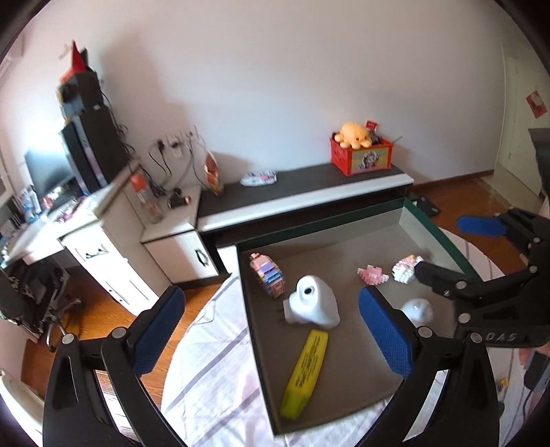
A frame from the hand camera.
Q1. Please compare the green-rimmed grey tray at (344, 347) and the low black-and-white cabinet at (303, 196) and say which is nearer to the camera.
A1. The green-rimmed grey tray.

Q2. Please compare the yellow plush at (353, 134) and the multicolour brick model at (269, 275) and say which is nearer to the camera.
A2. The multicolour brick model.

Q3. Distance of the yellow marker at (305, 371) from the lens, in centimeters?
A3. About 17.5 cm.

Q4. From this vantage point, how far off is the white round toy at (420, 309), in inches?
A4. About 6.6 in.

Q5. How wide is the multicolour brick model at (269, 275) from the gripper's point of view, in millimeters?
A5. About 27 mm.

